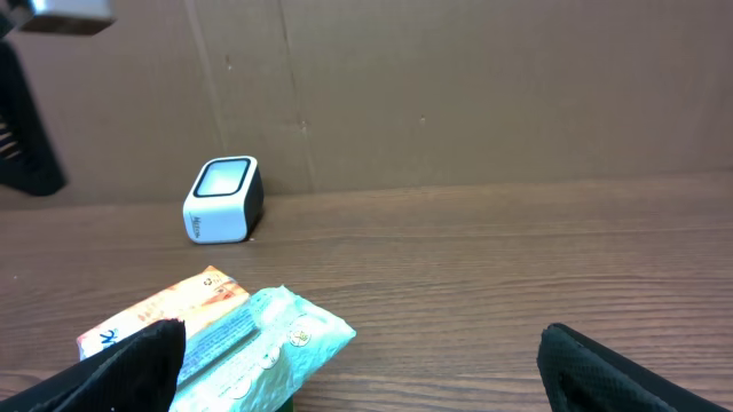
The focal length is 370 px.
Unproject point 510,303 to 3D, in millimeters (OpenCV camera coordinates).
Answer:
(143, 96, 359)

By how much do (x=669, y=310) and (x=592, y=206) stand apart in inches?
8.26

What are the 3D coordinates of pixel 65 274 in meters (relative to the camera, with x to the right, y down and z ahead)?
(-0.402, 0.094, 0.497)

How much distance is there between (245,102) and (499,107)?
0.40 m

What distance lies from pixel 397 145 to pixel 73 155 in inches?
23.60

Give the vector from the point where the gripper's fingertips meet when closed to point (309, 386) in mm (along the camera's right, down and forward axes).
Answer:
(-43, 112, 204)

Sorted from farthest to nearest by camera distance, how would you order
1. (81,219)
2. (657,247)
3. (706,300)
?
(81,219)
(657,247)
(706,300)

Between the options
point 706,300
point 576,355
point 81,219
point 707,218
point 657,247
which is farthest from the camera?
point 81,219

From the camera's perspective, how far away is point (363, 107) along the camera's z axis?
587 mm

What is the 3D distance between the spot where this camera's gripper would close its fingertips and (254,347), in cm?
12.1

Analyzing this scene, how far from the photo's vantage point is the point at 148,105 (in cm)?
62.5

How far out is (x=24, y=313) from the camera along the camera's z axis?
42.7 centimetres

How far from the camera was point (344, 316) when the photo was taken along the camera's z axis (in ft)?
1.21

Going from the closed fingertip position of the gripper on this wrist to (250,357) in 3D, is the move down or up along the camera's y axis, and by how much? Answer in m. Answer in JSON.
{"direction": "down", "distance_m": 0.044}

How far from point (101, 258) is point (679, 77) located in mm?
861

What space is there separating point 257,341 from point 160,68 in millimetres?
563

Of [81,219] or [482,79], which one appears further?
[81,219]

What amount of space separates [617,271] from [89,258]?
67.5cm

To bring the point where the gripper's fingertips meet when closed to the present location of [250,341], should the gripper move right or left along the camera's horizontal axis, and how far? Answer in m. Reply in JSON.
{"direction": "left", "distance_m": 0.060}

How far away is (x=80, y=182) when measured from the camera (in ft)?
2.32

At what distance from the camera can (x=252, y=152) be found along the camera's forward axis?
640 millimetres

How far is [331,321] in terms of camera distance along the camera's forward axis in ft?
0.70

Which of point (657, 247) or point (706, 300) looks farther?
point (657, 247)

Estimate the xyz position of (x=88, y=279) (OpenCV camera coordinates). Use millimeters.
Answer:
(-355, 98, 476)

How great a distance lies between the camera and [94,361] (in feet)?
0.23

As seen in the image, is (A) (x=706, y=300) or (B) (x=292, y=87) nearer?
(A) (x=706, y=300)

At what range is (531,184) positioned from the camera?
59.5 centimetres
